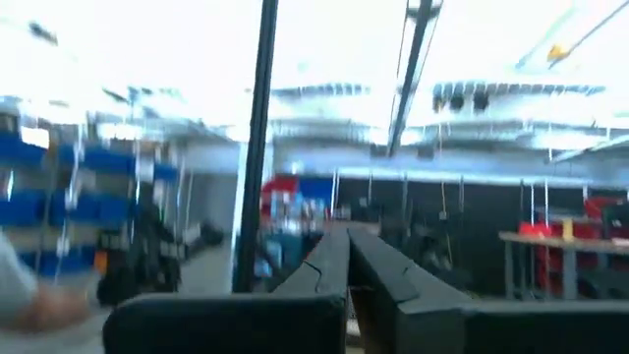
What's the z-distance of the spot at (458, 188) from the camera? I need it in meters. Round it.
Answer: approx. 3.9m
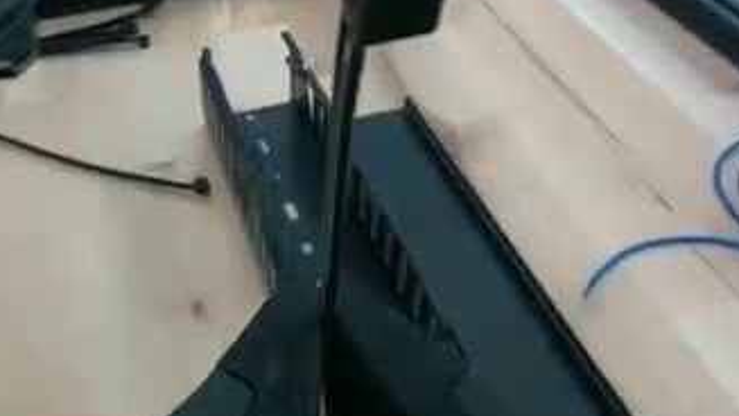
What's the z-distance of the spot at (548, 358) from the camera? I need it in meters. Round it.
Answer: approx. 0.3m
